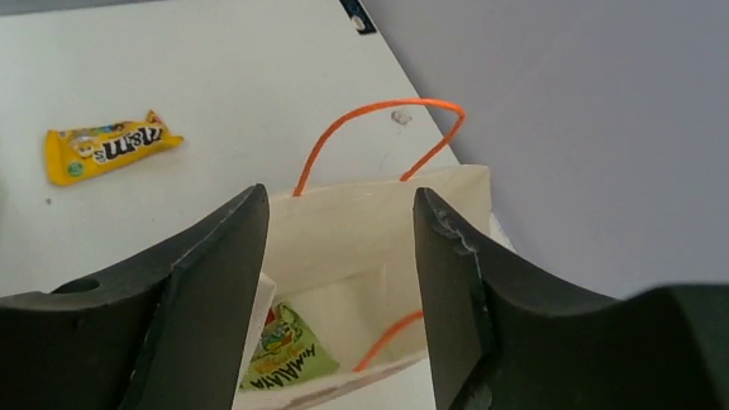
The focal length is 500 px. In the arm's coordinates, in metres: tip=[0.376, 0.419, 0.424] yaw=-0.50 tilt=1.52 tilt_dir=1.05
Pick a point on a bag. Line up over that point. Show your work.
Bag: pixel (358, 270)
Spot straight below the gripper: (207, 399)
Error right in the picture ≈ 0.137 m
Error up in the picture ≈ 0.135 m
Picture right, in the arm's axes = (cos(yaw), sin(yaw)) = (cos(-0.50), sin(-0.50)) = (0.878, -0.479)
Picture up, in the arm's axes = (-sin(yaw), cos(yaw)) = (0.479, 0.878)
Move = error right × picture right + error up × picture up = 0.137 × (0.878, -0.479) + 0.135 × (0.479, 0.878) = (0.185, 0.053) m
Target = tip + move = (0.376, 0.419) + (0.185, 0.053) = (0.561, 0.472) m
Distance to move = √(0.185² + 0.053²) = 0.192 m
Lined up before the move (within 0.02 m)? 0.192 ≥ 0.02, so no
